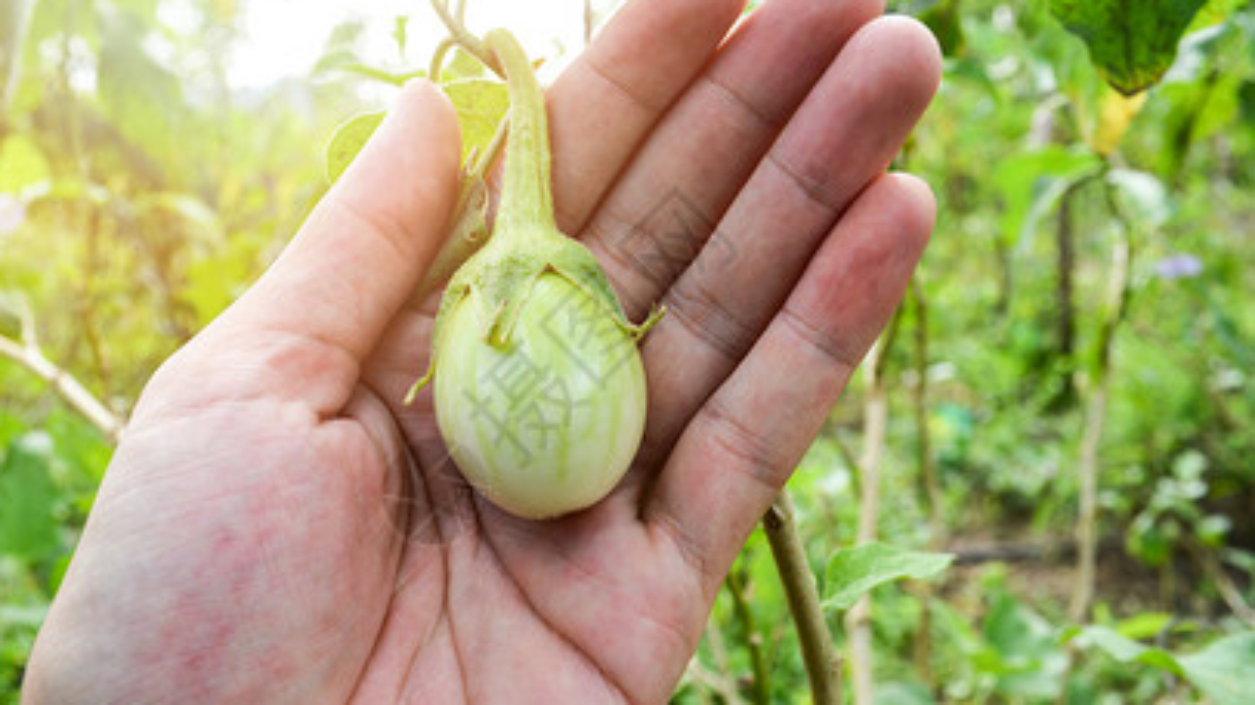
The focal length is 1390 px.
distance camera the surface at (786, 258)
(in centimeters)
The depth is 23.0 cm.
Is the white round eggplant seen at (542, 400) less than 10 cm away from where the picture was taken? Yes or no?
No
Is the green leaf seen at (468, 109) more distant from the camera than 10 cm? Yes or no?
Yes
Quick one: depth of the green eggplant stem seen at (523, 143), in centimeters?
About 22.4 cm from the camera.
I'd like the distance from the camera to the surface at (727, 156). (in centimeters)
Estimated at 23.7 cm.
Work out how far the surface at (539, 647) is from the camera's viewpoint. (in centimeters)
22.2 cm, roughly.
